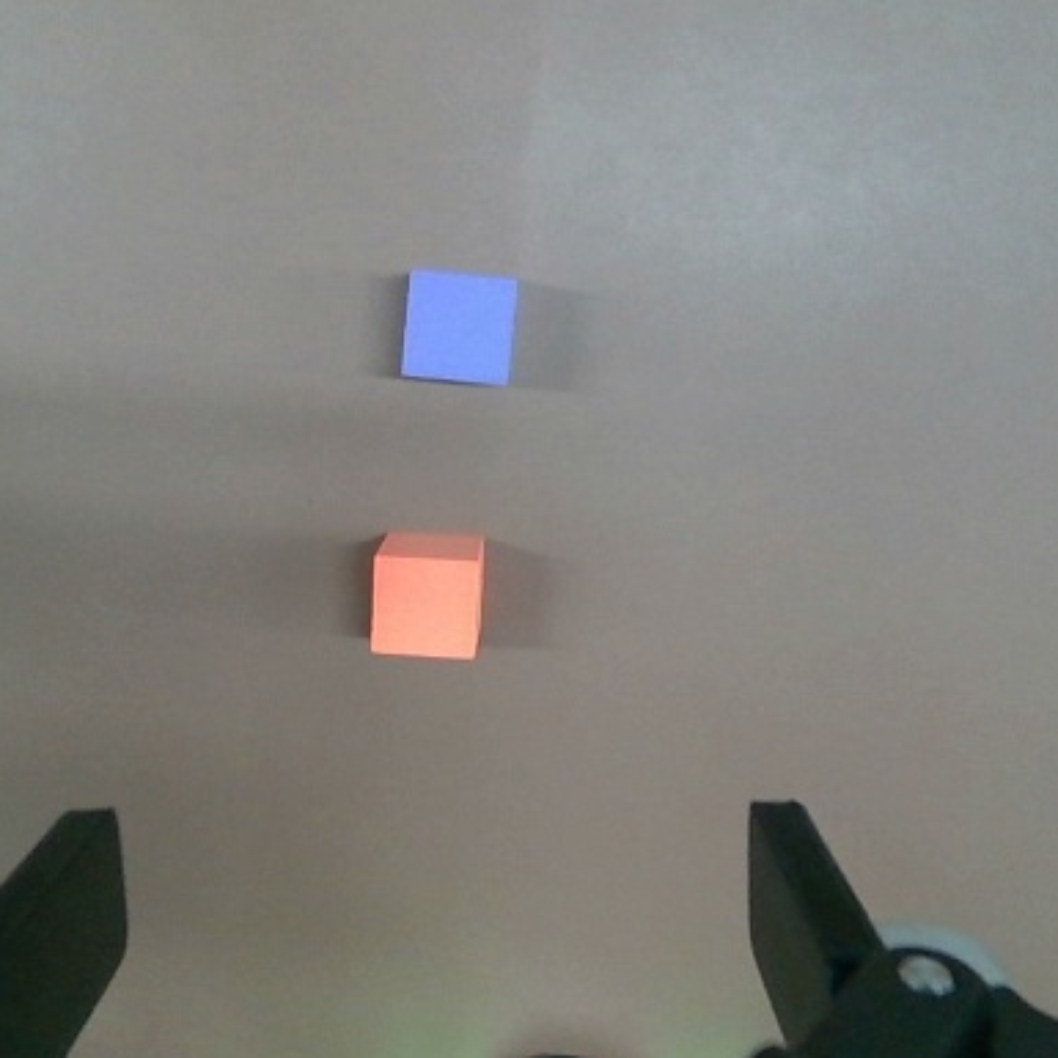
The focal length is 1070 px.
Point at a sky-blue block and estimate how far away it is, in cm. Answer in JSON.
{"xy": [460, 314], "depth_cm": 59.6}
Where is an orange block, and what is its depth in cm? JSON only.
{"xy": [424, 570], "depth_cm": 62.5}
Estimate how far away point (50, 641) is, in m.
0.70
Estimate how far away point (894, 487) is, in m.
0.67
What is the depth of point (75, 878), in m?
0.13
